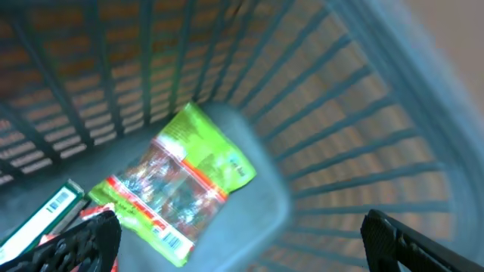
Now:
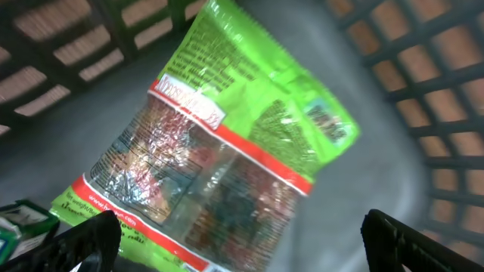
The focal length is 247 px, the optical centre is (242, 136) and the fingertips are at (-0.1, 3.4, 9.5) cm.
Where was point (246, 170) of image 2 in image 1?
[192, 183]
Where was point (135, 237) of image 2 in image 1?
[131, 210]
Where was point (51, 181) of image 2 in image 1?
[94, 177]
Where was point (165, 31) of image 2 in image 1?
[163, 116]
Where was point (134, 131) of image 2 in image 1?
[143, 158]
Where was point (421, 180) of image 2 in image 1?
[290, 206]
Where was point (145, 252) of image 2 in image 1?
[134, 220]
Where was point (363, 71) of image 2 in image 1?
[263, 145]
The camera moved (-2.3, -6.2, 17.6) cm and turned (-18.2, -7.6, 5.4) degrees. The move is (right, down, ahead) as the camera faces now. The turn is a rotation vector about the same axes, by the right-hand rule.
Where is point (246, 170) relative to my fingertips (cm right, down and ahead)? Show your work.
Same point in image 1: (192, 183)
Lens distortion: small
With the camera's turn undone = (192, 183) rotated by (18.2, 7.6, -5.4) degrees = (227, 107)
Disparity in y = 107 - 170 = -63 px
Pixels from centre = 107 - 136 = -29 px
Depth = (focal length * move down - pixels from centre * move ahead) / disparity = (247 * (-6.2) - (-29) * 17.6) / (-63) = (-1531.4 - (-510.4)) / (-63) = -1021 / (-63) = 16.2 cm
Right of the camera = (x - centre x) * depth / focal length = (246 - 242) * 16.2 / 247 = 0.3 cm
Down from the camera = (y - centre y) * depth / focal length = (170 - 136) * 16.2 / 247 = 2.2 cm
From the fingertips = (right, down, depth) - fingertips = (0.3, 2.2, 16.2) - (-0.1, 3.4, 9.5) = (0.4, -1.2, 6.7) cm
If I closed now, would that point be between the fingertips? no
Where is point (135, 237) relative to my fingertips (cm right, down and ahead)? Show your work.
Same point in image 1: (131, 210)
Lens distortion: small
With the camera's turn undone = (131, 210) rotated by (18.2, 7.6, -5.4) degrees = (176, 136)
Disparity in y = 136 - 237 = -101 px
Pixels from centre = 136 - 136 = 0 px
Depth = (focal length * move down - pixels from centre * move ahead) / disparity = (247 * (-6.2) - 0 * 17.6) / (-101) = (-1531.4 - 0) / (-101) = -1531.4 / (-101) = 15.2 cm
Right of the camera = (x - centre x) * depth / focal length = (135 - 242) * 15.2 / 247 = -6.6 cm
Down from the camera = (y - centre y) * depth / focal length = (237 - 136) * 15.2 / 247 = 6.2 cm
From the fingertips = (right, down, depth) - fingertips = (-6.6, 6.2, 15.2) - (-0.1, 3.4, 9.5) = (-6.5, 2.8, 5.7) cm
If I closed now, would that point be between the fingertips? no
